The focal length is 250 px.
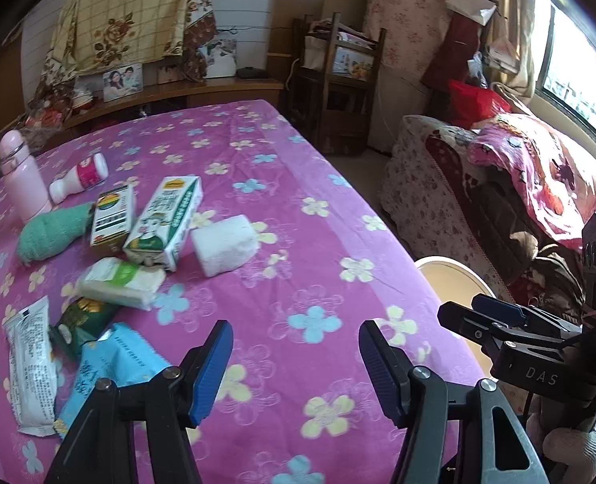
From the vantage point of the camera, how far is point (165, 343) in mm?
167

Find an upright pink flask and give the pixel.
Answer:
(20, 175)

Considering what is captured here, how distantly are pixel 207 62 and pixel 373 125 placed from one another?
116.4 centimetres

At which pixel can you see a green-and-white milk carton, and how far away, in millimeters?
(164,224), 208 millimeters

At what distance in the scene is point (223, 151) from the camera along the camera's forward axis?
40.4cm

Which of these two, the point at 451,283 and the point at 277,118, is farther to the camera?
the point at 277,118

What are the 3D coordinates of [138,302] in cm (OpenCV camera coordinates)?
(-12.8, 4.6, 16.1)

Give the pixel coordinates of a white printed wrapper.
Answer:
(29, 367)

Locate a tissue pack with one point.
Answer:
(120, 283)

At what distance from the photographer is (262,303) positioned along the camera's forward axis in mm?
210

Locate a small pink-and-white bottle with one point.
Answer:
[80, 177]

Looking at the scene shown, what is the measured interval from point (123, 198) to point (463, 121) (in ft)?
3.718

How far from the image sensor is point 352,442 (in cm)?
13.4

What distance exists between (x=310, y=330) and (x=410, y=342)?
9.9 cm

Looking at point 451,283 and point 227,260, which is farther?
point 451,283

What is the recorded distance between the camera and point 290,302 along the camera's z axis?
215 millimetres

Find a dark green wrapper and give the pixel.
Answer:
(80, 319)

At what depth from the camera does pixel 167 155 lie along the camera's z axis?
0.379 metres

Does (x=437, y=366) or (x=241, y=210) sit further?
(x=241, y=210)

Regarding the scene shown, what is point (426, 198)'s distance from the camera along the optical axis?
2.615 ft

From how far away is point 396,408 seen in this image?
0.061 m

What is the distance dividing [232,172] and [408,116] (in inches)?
31.28

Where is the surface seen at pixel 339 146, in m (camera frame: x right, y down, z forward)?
(0.256, -0.593, 1.426)
